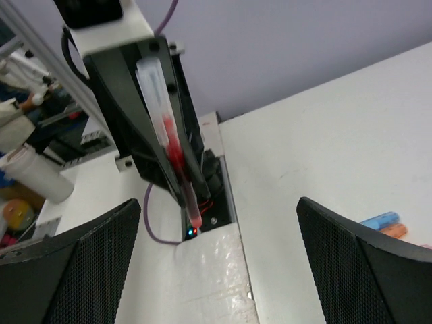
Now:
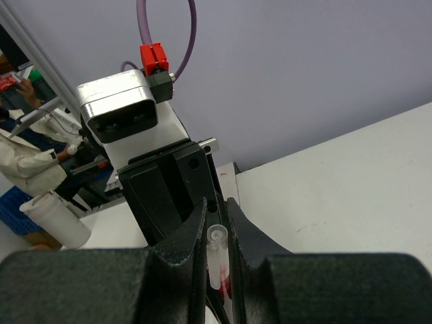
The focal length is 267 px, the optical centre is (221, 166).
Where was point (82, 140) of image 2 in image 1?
[47, 88]
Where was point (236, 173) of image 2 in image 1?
[219, 122]
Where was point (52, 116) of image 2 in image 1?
[10, 61]
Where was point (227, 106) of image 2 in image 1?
[209, 52]
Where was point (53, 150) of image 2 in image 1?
[15, 100]
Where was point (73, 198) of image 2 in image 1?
[44, 151]
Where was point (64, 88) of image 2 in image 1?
[25, 28]
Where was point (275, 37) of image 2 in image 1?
out of view
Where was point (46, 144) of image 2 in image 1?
[5, 93]
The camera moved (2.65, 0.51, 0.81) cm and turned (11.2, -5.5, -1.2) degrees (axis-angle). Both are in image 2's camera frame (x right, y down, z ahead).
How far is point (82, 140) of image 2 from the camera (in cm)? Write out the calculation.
Match in image 1: (47, 88)
Lens distortion: small
Corrected for the turn = (47, 88) rotated by (-11.2, 5.5, 1.2) degrees = (88, 142)
Parallax in x = 88 - 82 = 6 px, too small to triangulate
Estimated depth ≈ 146.4 cm
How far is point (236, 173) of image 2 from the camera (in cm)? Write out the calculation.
Match in image 1: (219, 122)
Lens distortion: small
Corrected for the turn = (219, 122) rotated by (-11.2, 5.5, 1.2) degrees = (245, 175)
Parallax in x = 245 - 236 = 9 px, too small to triangulate
Estimated depth ≈ 78.7 cm
